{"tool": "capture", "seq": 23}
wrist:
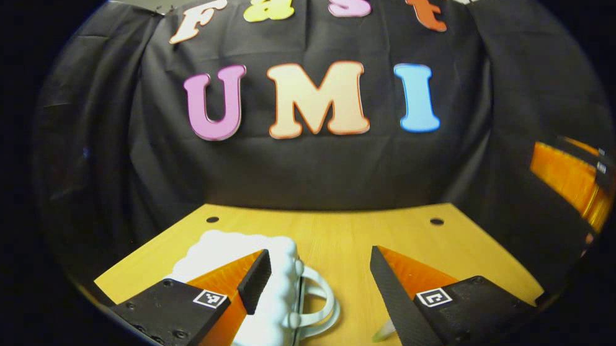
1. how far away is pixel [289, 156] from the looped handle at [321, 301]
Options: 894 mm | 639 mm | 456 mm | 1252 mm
456 mm
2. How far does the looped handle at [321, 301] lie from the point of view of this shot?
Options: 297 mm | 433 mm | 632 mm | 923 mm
297 mm
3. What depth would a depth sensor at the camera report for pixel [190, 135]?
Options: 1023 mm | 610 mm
610 mm
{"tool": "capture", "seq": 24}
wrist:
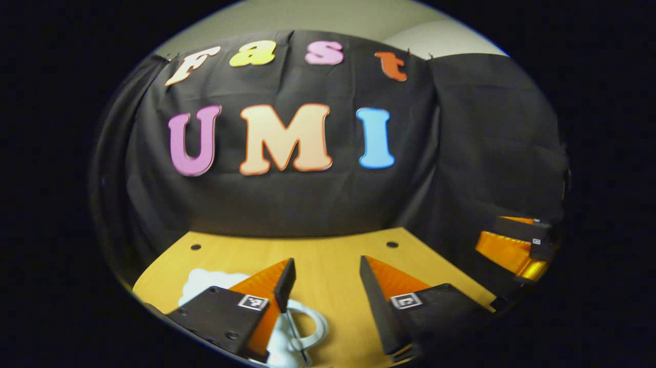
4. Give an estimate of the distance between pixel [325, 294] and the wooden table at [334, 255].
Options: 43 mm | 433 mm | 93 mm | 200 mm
200 mm
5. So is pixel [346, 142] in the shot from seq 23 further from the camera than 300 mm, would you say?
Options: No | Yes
Yes
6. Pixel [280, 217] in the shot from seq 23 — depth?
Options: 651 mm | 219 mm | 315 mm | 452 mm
651 mm
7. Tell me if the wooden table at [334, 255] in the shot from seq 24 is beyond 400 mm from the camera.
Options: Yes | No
Yes
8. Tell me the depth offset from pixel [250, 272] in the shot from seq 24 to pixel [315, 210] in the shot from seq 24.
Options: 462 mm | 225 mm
225 mm
